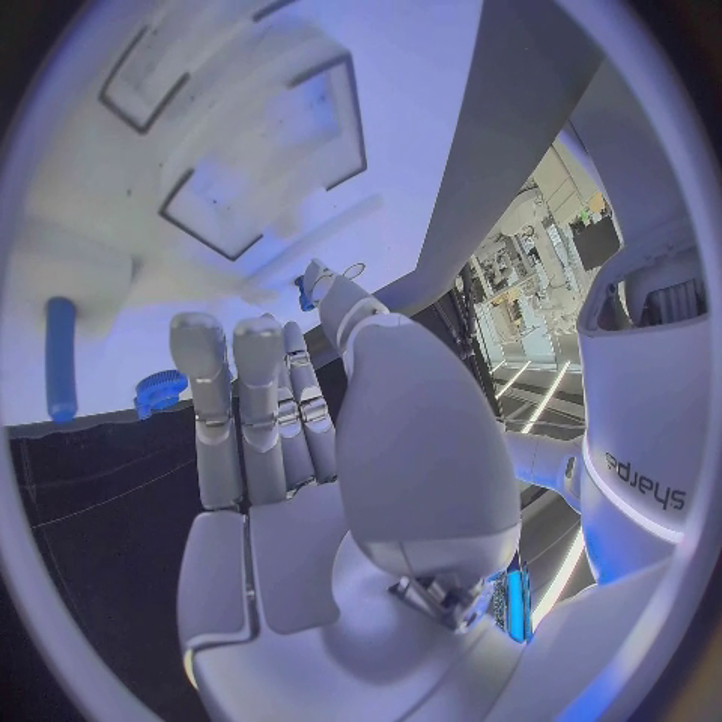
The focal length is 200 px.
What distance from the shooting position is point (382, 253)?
181 millimetres

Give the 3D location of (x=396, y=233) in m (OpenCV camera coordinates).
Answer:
(0.037, -0.087, 0.160)

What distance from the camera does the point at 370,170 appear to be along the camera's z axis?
89 mm

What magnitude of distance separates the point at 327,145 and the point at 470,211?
0.653 feet

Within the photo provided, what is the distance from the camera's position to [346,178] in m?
0.07

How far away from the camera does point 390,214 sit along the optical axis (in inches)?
5.17

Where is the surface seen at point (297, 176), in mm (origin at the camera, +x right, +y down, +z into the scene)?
(-20, -52, 59)

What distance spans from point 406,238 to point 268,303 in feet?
0.44

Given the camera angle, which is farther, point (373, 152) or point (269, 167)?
point (373, 152)

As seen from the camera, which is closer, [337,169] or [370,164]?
[337,169]

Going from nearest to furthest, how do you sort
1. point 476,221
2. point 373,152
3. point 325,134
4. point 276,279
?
point 325,134
point 373,152
point 276,279
point 476,221

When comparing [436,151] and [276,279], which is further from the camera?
[276,279]

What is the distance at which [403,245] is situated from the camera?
187 mm

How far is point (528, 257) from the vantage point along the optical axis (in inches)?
86.62

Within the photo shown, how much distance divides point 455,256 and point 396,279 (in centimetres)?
13.2

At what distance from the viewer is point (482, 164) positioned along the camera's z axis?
0.11m

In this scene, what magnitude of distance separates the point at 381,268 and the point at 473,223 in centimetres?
13.6

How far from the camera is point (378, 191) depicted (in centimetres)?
10.6

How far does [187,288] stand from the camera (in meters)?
0.09

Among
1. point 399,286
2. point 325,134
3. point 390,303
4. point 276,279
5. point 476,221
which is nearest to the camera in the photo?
point 325,134

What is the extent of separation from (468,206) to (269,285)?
201mm

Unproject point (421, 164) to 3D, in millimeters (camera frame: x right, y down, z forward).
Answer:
(42, -96, 97)

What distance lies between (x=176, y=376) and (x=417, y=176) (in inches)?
10.09
